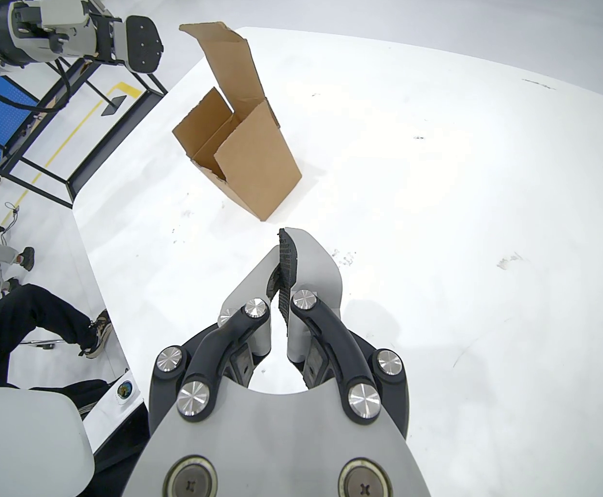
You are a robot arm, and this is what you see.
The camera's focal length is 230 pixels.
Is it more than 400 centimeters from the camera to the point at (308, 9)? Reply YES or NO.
NO
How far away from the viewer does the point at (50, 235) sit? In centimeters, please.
~181.3 centimeters
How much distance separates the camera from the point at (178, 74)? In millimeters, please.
~1993 millimeters
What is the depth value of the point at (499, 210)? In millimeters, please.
~224 millimeters
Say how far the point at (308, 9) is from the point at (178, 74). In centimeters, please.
~128.0 centimeters
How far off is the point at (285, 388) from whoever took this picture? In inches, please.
~8.8 inches
